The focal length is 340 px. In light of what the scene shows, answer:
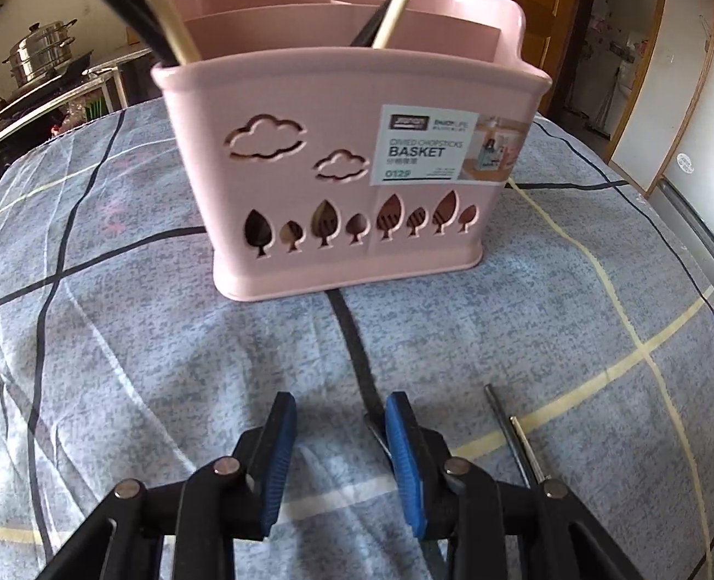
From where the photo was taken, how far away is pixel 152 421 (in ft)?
0.354

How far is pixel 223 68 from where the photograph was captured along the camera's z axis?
74 millimetres

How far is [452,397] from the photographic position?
0.424 ft

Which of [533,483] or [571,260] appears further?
[571,260]

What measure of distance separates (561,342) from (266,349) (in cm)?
14.4

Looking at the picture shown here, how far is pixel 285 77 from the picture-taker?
82 mm

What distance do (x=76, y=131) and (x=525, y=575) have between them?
53.8 cm

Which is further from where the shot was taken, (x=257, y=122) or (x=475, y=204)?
(x=475, y=204)

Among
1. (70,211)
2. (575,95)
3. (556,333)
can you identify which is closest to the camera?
(556,333)

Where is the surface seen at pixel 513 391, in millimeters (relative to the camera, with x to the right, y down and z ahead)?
(69, 43, 133)

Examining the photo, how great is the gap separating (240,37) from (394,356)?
0.475 ft

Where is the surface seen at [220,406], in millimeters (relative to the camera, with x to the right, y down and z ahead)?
(-53, 45, 117)

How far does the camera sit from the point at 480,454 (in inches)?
4.51

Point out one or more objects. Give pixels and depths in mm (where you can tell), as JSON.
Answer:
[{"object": "blue checked tablecloth", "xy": [123, 367], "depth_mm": 120}, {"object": "pink divided chopstick basket", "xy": [342, 170], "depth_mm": 117}, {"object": "steamer pot", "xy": [41, 52]}]

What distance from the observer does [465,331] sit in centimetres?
15.0

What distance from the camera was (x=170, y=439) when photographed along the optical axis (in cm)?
10.5

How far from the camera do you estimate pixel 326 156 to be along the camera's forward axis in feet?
0.362
